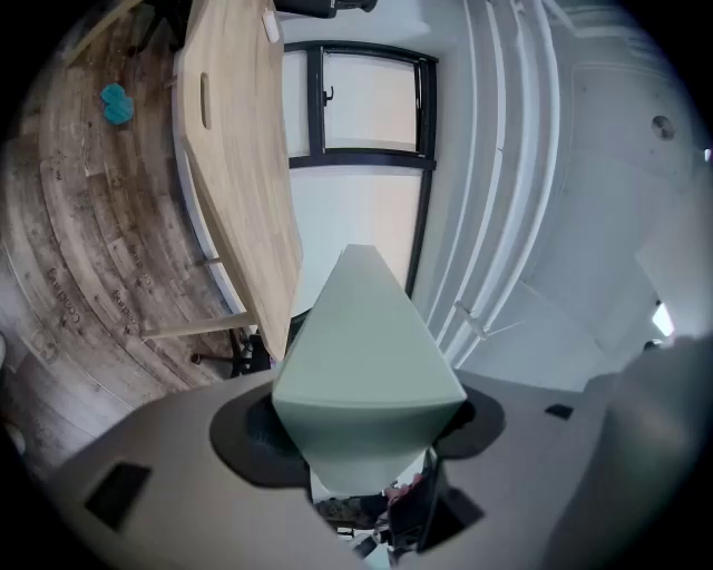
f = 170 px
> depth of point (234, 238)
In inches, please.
about 11.5 in
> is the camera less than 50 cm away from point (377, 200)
no
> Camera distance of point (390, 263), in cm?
about 156.6 cm
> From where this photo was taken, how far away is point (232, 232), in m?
about 0.284 m
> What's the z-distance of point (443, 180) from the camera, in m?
about 0.998 m
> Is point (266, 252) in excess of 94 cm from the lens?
no
